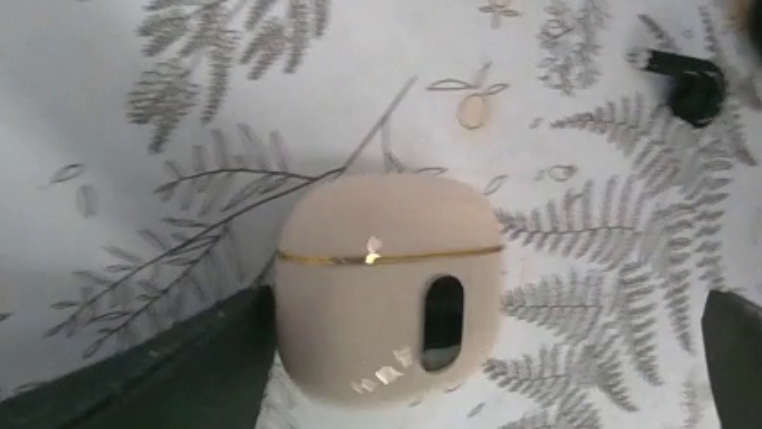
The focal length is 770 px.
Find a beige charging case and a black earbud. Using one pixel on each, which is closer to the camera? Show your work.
Beige charging case: at (387, 263), depth ≈ 13.9 cm
Black earbud: at (698, 88), depth ≈ 21.9 cm
Depths: 13.9 < 21.9
Answer: beige charging case
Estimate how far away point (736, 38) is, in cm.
24.3
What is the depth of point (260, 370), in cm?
14.2
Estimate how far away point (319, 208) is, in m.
0.141
